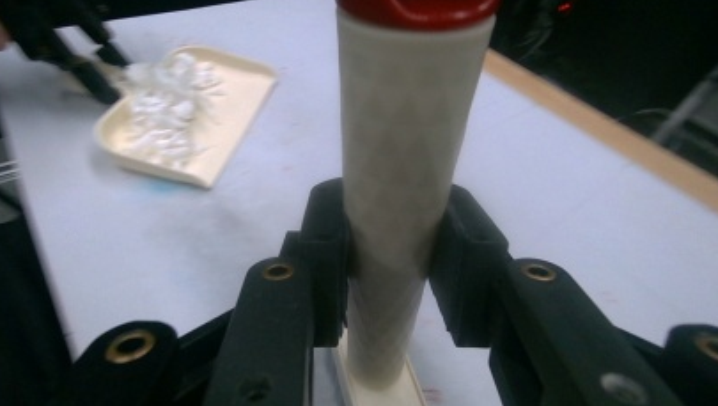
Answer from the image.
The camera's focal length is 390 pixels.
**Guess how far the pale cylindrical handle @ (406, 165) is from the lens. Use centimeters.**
7.3 centimeters

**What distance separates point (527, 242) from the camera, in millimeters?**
315 millimeters

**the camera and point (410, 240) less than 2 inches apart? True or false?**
false

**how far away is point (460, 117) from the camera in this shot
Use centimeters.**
7.0 centimeters

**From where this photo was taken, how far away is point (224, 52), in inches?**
16.2 inches

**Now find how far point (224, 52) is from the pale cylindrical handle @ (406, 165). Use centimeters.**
40.2 centimeters

